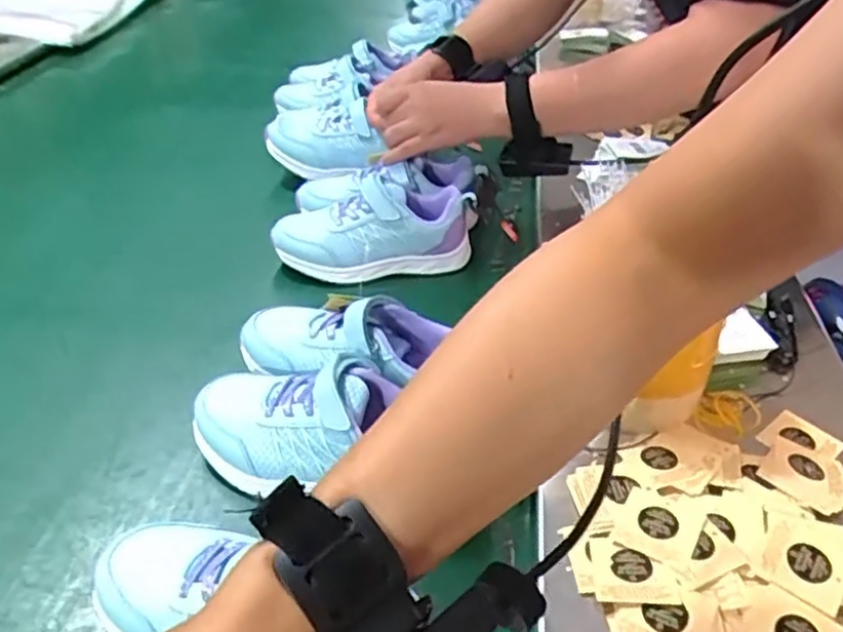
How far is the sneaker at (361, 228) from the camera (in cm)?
67.1
